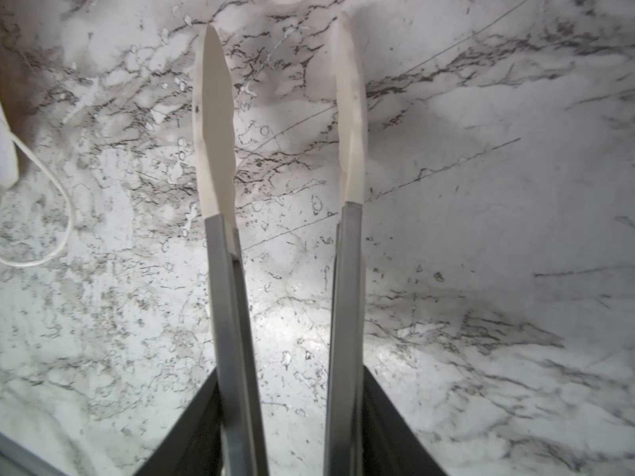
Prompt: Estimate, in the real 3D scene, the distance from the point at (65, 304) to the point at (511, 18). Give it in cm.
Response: 33.9 centimetres

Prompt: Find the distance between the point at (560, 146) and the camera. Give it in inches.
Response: 4.8 inches

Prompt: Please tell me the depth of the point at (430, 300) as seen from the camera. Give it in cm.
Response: 14.0 centimetres

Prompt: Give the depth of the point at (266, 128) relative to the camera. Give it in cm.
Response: 15.0 centimetres

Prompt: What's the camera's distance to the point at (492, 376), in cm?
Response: 13.8 centimetres

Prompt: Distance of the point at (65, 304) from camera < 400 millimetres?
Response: yes

